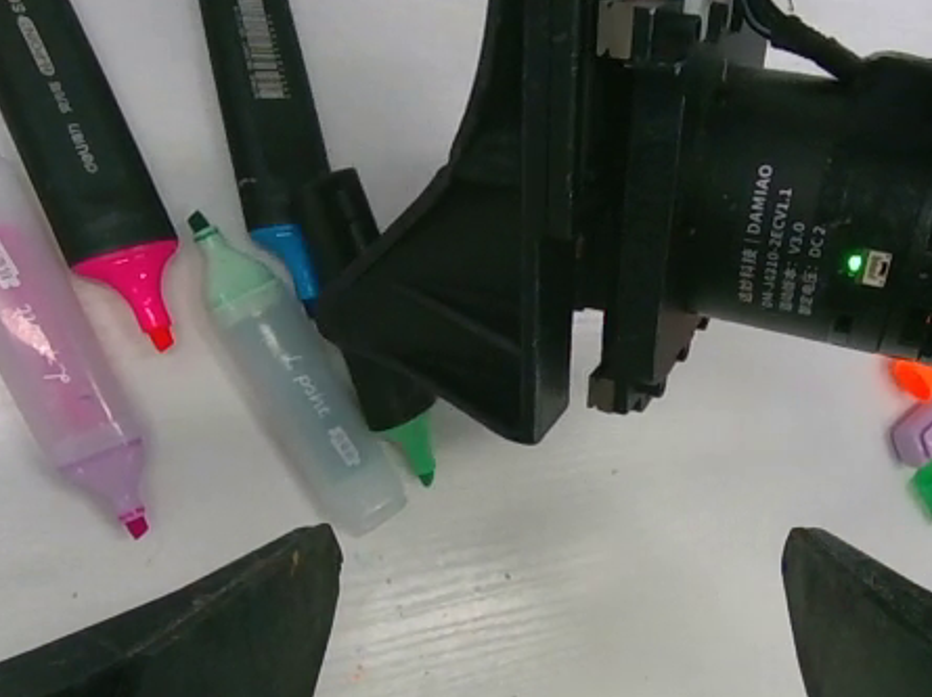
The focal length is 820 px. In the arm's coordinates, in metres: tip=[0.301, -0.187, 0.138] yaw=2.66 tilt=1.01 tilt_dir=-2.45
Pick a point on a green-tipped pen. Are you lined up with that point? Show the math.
Green-tipped pen: at (394, 417)
Where the gripper would land if it went straight down: (367, 508)
Gap right in the picture ≈ 0.007 m
Gap up in the picture ≈ 0.028 m
Picture right, in the arm's axes = (cos(yaw), sin(yaw)) = (cos(2.66), sin(2.66)) = (-0.886, 0.463)
Picture up, in the arm's axes = (-sin(yaw), cos(yaw)) = (-0.463, -0.886)
Move = gap right * picture right + gap up * picture up = 0.007 * (-0.886, 0.463) + 0.028 * (-0.463, -0.886) = (-0.019, -0.022) m
Goal = tip + move = (0.301, -0.187) + (-0.019, -0.022) = (0.282, -0.209) m
Length of the move = sqrt((-0.019)^2 + (-0.022)^2) = 0.029 m
Lined up (within 0.02 m)? 0.029 >= 0.02, so no
